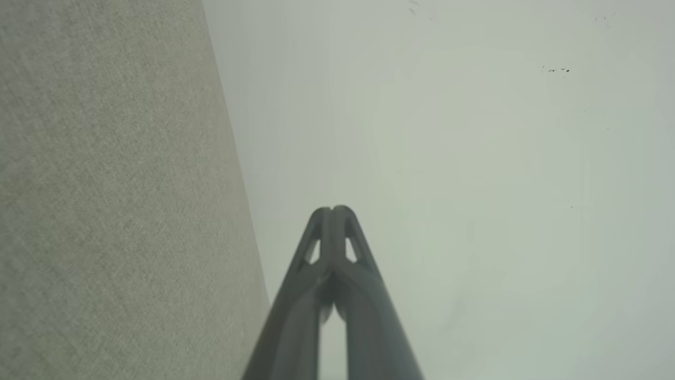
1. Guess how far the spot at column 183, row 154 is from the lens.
Approx. 26.1 cm
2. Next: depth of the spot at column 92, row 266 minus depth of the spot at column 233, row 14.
Approx. -32.2 cm
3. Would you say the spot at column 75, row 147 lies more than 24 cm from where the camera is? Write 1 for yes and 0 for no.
0
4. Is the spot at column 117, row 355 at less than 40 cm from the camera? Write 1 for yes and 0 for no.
1
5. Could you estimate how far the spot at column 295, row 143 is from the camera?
Approx. 58.2 cm
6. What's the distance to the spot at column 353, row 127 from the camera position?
Approx. 56.4 cm
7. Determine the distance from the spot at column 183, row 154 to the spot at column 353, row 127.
Approx. 34.3 cm
